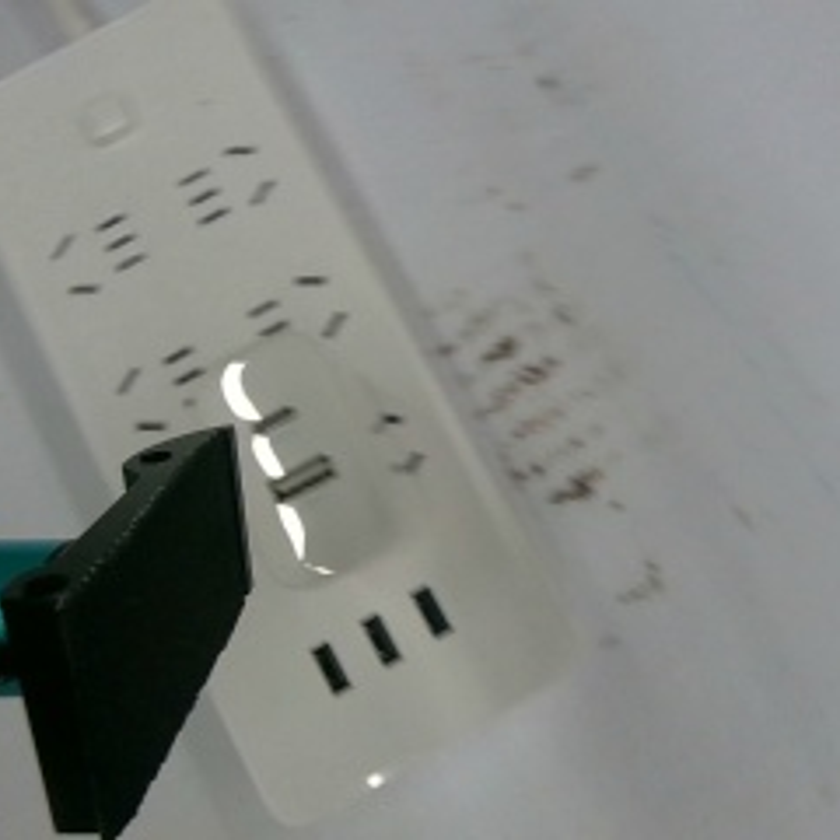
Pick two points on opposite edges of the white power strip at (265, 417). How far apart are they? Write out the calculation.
Actual size ~ 21.0 cm
Edge pixels: (70, 46), (437, 743)
Size in the image = sqrt((437 - 70)**2 + (743 - 46)**2) = 788 px
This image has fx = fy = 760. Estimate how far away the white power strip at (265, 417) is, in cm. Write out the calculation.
Distance from the camera = focal length * actual size / size in the image = 760 * 21.0 / 788 = 20.3 cm
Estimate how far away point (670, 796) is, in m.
0.204
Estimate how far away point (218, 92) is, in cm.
20.7
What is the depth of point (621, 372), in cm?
22.2
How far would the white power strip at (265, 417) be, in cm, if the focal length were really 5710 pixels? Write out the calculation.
Distance from the camera = focal length * actual size / size in the image = 5710 * 21.0 / 788 = 152.2 cm
